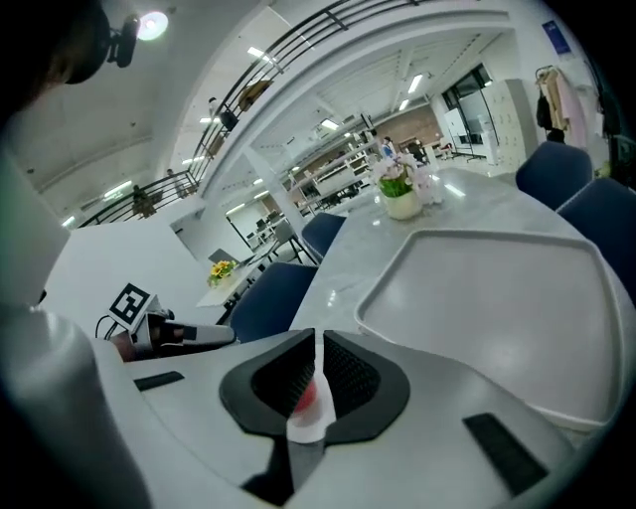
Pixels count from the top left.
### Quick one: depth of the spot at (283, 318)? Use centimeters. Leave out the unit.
44.8

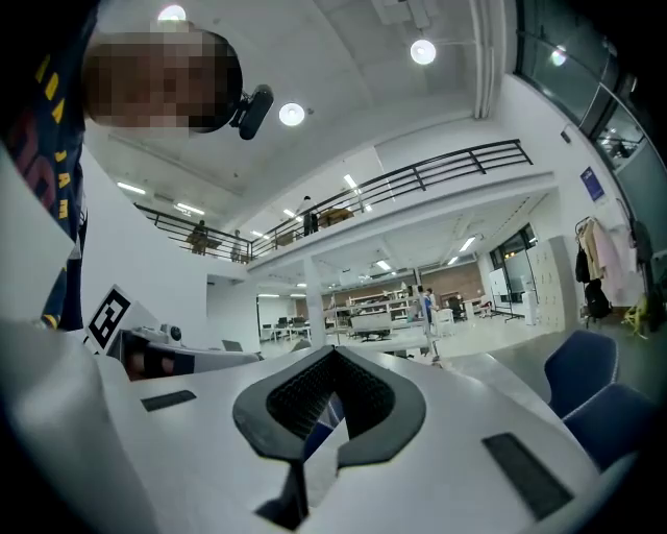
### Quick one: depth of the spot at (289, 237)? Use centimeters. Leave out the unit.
431.6

